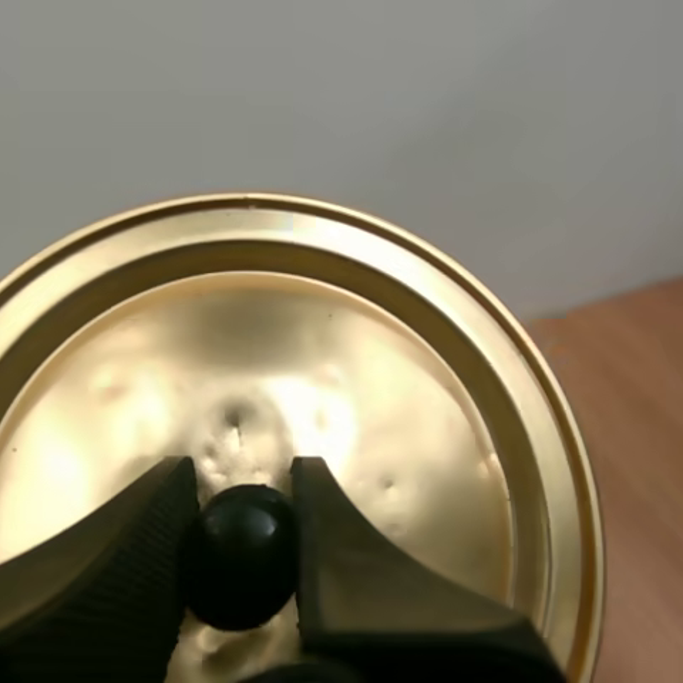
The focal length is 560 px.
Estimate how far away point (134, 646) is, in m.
0.086
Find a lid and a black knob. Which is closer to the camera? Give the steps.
Lid: pixel (241, 333), depth ≈ 15.2 cm
Black knob: pixel (238, 565), depth ≈ 10.9 cm
Comparison: 10.9 < 15.2
Answer: black knob
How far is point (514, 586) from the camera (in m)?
0.139
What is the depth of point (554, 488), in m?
0.139
